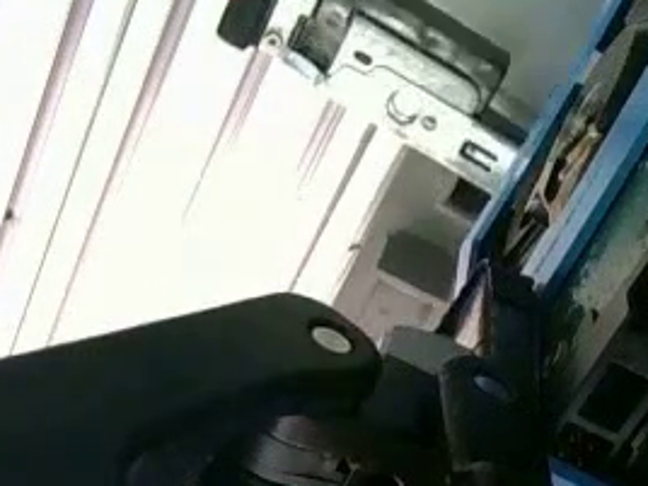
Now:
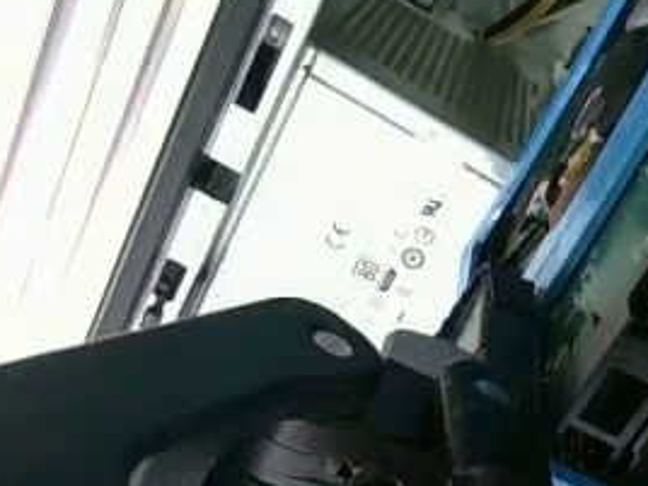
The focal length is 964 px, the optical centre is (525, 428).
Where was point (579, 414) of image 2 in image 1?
moved
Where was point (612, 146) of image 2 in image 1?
moved
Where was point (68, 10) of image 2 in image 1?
out of view
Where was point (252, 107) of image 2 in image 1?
out of view
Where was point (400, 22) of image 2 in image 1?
out of view
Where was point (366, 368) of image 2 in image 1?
on the gripper
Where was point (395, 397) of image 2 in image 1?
on the gripper
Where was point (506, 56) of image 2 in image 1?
out of view
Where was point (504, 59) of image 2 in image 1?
out of view
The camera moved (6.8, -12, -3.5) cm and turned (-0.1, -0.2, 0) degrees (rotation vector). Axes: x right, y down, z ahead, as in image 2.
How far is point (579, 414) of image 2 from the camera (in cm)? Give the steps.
Match in image 1: it moved, so can't triangulate
Depth ~ 12.6 cm
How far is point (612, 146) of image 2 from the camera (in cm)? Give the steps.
Match in image 1: it moved, so can't triangulate
Depth ~ 14.5 cm
